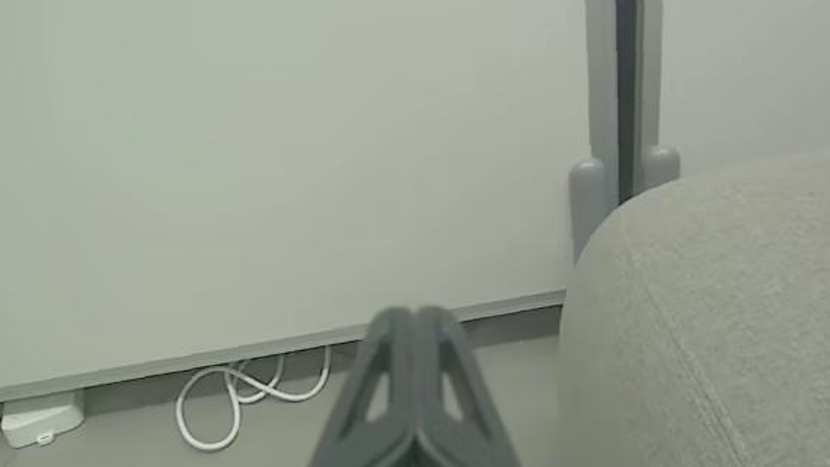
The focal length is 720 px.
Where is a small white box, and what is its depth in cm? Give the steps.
Position in the image: (46, 416)
Opposite edges: (1, 427), (83, 413)
Size in the image = sqrt((83 - 1)**2 + (427 - 413)**2) = 83 px
True size ~ 10.0 cm
Distance = focal length * true size / size in the image = 720 * 10.0 / 83 = 86.7 cm
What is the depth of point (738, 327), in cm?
33.2
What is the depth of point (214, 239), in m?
0.791
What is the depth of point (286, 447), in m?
0.823
